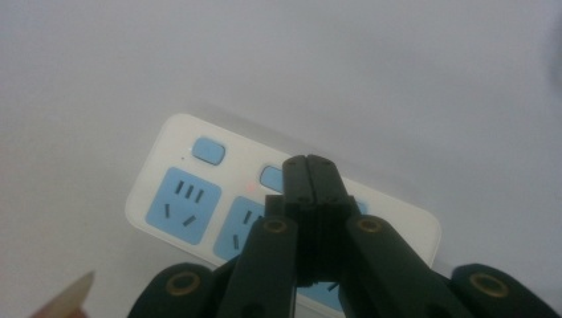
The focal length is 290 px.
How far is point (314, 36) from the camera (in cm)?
20.3
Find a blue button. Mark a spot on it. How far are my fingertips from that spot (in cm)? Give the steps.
Where the fingertips would meet: at (303, 175), depth ≈ 11.2 cm
Blue button: at (207, 150), depth ≈ 16.2 cm
Forward = object depth − fingertip depth = 16.2 − 11.2 = 5.0 cm
Right of the fingertips ≈ -5.0 cm
Down from the fingertips ≈ -1.1 cm
Straight-line distance = √(forward² + right² + down²) = √(5.0² + (-5.0)² + (-1.1)²) = 7.2 cm
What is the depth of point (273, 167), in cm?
16.0
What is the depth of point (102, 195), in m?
0.192
